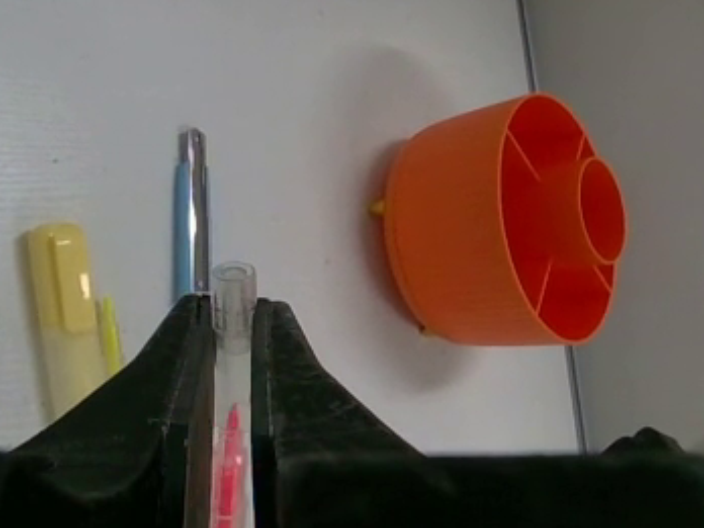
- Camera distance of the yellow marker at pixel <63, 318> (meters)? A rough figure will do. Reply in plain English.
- It's 0.31 meters away.
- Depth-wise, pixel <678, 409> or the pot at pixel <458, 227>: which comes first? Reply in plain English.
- Should be the pot at pixel <458, 227>.
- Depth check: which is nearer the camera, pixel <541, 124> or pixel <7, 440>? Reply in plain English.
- The nearer one is pixel <7, 440>.
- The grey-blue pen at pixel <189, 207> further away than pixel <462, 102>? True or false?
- false
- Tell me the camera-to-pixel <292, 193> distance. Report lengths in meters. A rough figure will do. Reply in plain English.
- I'd estimate 0.44 meters.
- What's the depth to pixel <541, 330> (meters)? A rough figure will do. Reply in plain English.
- 0.44 meters or so.
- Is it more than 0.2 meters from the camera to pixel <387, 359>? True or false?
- true
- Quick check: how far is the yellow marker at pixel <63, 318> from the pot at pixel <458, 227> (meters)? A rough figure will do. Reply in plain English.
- Straight line: 0.22 meters.
